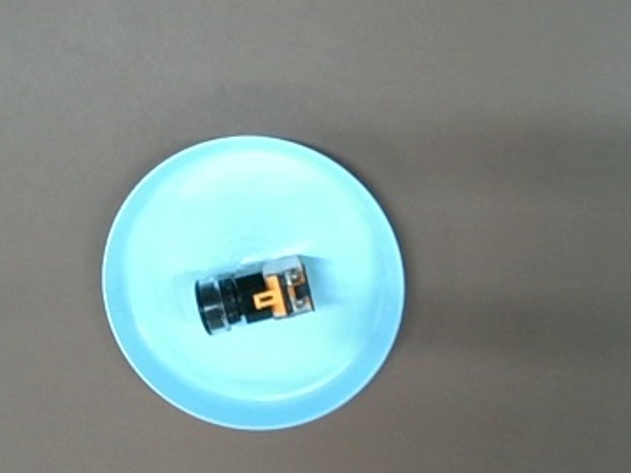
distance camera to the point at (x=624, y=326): 0.425 m.
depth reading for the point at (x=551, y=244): 0.418 m.
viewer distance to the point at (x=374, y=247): 0.413 m.
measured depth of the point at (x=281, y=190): 0.411 m.
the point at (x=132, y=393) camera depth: 0.449 m.
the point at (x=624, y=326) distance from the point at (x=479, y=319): 0.088 m.
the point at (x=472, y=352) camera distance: 0.433 m.
